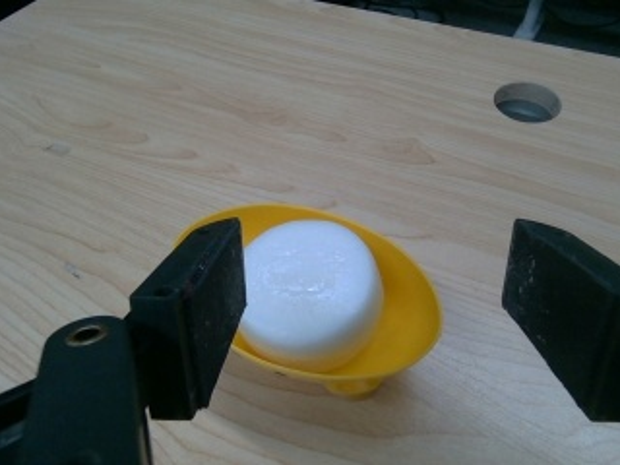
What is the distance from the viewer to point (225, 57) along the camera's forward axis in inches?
15.57

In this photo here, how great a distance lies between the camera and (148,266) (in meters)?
0.267

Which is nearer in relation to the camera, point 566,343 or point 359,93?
point 566,343

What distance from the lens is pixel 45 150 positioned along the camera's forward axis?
0.346 metres

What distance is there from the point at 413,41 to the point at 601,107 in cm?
16.7

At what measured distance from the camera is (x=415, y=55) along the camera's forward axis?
0.366m

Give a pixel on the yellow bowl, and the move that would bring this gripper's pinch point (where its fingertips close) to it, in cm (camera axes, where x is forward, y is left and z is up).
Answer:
[409,310], offset (7.0, -2.7, -2.8)

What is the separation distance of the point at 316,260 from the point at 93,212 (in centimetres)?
19.5

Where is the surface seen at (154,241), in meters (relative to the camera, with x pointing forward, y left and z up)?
(0.278, 0.100, -0.006)

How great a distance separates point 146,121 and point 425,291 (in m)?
0.279

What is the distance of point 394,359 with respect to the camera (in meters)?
0.168

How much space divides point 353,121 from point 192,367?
279mm

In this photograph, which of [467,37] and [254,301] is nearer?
[254,301]

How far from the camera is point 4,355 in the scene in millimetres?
245

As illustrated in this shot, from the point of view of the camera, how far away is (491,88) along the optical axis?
1.084 feet

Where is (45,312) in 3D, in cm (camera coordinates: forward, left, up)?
(25.7, 15.4, -4.7)

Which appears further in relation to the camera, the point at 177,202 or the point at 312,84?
the point at 312,84

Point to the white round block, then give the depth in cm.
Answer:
[312,291], 17.2 cm

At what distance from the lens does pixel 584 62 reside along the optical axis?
335 millimetres
